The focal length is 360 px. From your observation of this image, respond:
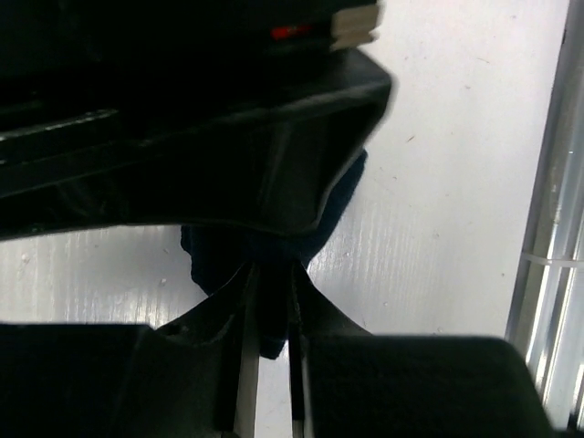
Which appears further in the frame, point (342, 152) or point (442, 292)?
point (442, 292)

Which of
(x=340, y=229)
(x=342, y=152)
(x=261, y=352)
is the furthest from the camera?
(x=340, y=229)

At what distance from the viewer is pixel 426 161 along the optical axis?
175 millimetres

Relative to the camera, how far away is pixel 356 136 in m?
0.09

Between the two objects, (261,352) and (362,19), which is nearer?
(362,19)

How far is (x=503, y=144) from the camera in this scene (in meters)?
0.18

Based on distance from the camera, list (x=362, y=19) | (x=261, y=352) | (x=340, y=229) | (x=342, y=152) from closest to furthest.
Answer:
(x=362, y=19) → (x=342, y=152) → (x=261, y=352) → (x=340, y=229)

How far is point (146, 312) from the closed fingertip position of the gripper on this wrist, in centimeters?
6.3

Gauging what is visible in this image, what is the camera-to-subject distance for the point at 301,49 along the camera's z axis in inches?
2.82

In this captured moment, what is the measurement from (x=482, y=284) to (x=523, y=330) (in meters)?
0.04

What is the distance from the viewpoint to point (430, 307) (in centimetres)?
18.7

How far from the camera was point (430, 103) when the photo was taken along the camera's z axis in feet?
0.56

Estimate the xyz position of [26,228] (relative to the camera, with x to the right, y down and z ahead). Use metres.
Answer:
(-0.049, 0.001, 0.066)

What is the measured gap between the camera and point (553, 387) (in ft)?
0.69

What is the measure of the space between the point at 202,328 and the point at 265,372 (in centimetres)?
11.0

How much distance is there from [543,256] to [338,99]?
186mm

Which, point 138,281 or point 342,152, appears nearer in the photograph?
point 342,152

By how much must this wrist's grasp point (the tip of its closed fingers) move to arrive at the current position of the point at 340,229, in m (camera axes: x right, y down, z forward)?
(0.030, -0.014, 0.022)

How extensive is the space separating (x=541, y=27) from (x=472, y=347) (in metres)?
0.21

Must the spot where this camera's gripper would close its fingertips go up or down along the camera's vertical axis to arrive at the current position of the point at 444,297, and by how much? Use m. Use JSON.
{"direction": "down", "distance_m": 0.023}

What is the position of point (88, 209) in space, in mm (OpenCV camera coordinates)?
(-41, -2, 71)

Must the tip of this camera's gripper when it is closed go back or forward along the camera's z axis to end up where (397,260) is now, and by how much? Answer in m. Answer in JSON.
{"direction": "forward", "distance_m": 0.030}

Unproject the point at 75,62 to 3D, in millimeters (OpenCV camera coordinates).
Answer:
(-31, -23, 51)

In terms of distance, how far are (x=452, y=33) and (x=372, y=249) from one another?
11.0 centimetres

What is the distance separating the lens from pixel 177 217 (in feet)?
0.29

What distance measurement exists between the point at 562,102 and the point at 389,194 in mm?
108

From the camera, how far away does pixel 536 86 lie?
18.2 cm
